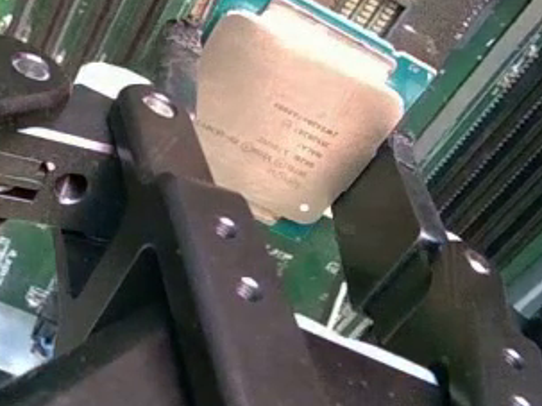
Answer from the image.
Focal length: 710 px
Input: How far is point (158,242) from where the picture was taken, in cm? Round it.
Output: Roughly 8cm.
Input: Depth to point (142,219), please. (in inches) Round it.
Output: Roughly 4in.
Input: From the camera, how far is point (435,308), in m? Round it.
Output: Roughly 0.11m.
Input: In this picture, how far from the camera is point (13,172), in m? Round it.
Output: Roughly 0.10m.
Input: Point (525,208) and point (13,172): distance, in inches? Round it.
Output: Roughly 6in.
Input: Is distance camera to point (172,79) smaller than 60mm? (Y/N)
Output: N.
